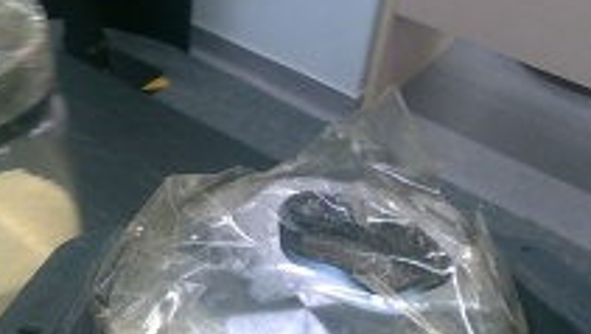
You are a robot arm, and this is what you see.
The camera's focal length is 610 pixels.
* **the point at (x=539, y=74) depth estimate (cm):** 210.0
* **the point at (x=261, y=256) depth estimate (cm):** 8.0
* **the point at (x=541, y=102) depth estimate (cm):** 197.8
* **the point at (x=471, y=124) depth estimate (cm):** 184.5
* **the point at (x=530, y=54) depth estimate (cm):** 146.3
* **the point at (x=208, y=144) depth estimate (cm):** 34.0
